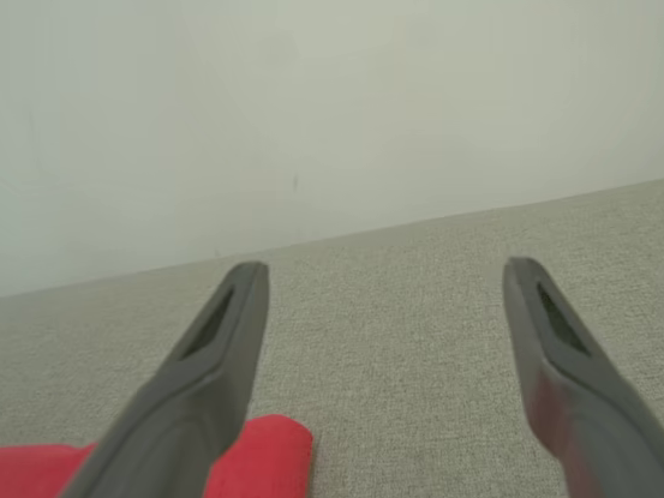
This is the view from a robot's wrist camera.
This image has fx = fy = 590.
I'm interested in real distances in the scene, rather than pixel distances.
distance from the spot at pixel column 598, row 371 to the spot at pixel column 279, row 496 is roughly 18.1 cm
From the camera's viewpoint, the closer of the spot at pixel column 512, row 155 and the spot at pixel column 444, row 495 is the spot at pixel column 444, row 495.
From where the picture was taken, the spot at pixel column 198, row 214 is about 71.3 cm away.
Of the spot at pixel column 639, row 205 and the spot at pixel column 598, row 371, the shallower in depth is the spot at pixel column 598, row 371.
